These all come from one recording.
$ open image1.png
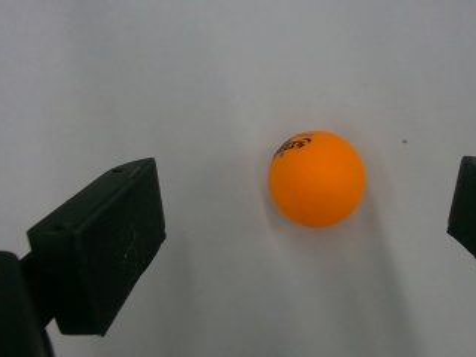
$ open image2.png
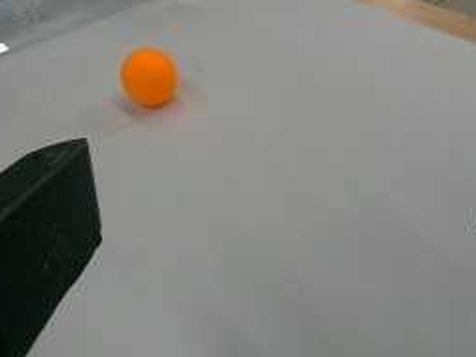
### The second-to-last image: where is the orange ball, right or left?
Right.

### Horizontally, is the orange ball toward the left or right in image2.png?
Left.

